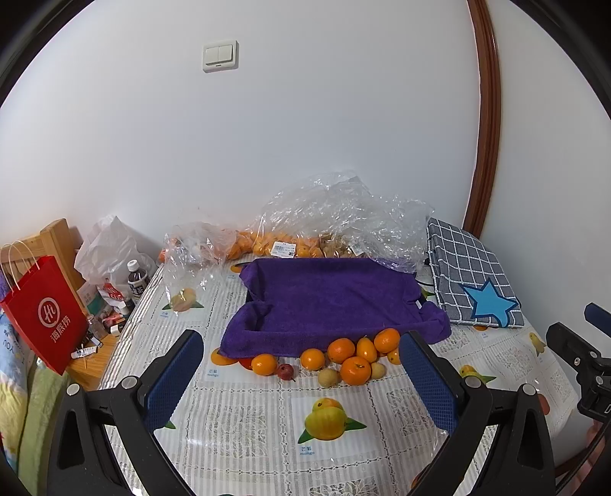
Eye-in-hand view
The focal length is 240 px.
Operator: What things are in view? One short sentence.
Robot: There are fruits, a cloth, plastic bags, a red paper bag, a bottle, a checkered item with a star, a wall switch and black gripper jaws.
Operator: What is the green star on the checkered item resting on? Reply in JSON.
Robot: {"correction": "the star is blue, not green", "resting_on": "a dark checkered item with white lines"}
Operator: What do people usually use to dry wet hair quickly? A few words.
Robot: A hair dryer
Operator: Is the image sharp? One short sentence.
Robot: Yes, the image is mostly sharp and evenly lit, with dark curved corners at the top.
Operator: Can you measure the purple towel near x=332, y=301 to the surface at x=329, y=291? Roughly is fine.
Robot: 0.03 m
